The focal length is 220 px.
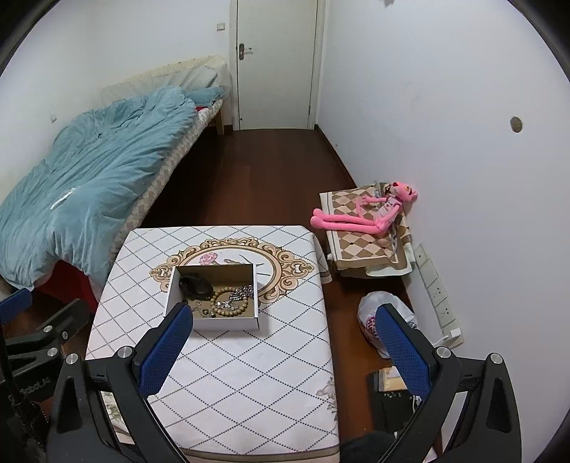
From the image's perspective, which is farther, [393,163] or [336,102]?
[336,102]

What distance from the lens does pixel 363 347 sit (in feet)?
2.61

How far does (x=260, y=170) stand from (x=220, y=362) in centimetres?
155.0

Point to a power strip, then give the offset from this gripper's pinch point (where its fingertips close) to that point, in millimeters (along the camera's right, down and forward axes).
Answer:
[436, 289], offset (586, 142, 548)

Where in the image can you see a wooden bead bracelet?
(231, 302)

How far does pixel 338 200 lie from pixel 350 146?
2.203ft

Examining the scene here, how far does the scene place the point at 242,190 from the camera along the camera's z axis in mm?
1492

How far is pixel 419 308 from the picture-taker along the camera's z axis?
778 mm

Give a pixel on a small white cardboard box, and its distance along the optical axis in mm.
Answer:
(228, 323), 385 mm

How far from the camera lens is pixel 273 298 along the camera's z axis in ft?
1.55

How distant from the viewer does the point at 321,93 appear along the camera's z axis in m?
1.97

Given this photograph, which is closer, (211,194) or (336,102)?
(211,194)

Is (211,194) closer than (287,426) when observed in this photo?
No

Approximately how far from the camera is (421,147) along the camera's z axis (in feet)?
2.32

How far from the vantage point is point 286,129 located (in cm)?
234.8

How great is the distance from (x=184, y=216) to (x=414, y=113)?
1.39 metres

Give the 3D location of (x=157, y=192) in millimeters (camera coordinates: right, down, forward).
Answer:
(-526, -208, 796)

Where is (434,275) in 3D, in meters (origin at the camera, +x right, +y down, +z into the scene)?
(0.583, 0.127, 0.694)

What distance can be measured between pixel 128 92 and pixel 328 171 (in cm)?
232.1

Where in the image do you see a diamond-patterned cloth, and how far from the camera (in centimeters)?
[249, 374], 36.0 centimeters

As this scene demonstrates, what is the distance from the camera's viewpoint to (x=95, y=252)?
437mm
